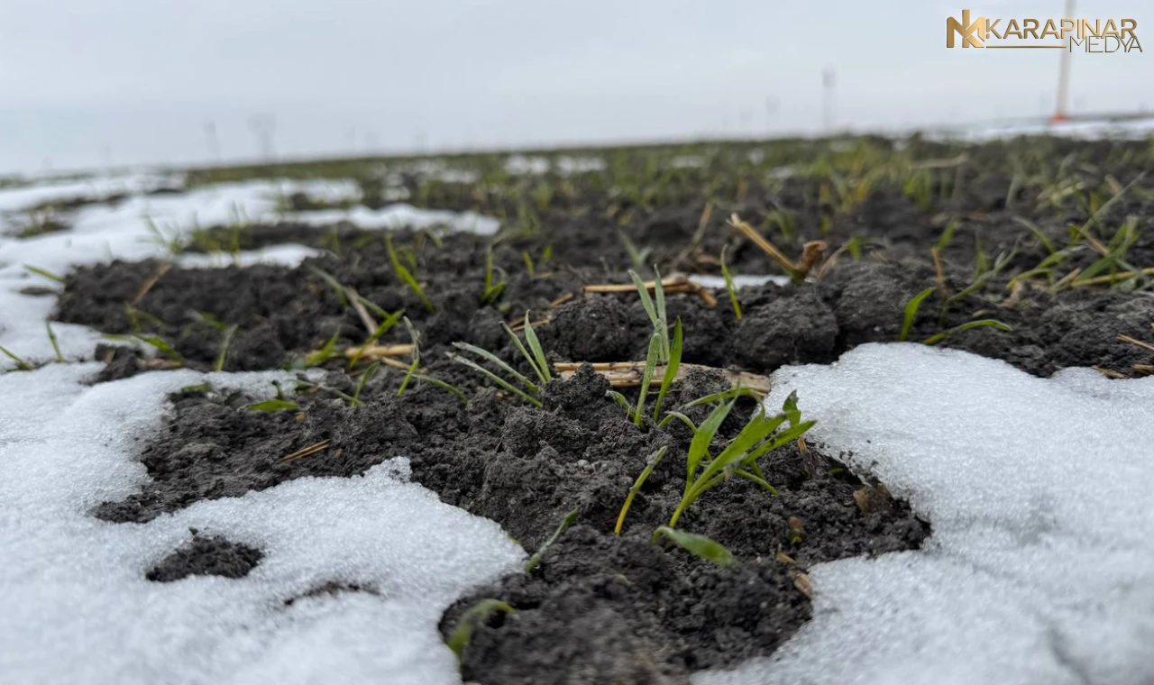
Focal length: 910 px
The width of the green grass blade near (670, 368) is 0.6 centimetres.
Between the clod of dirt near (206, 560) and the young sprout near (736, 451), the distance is 22.4 centimetres.
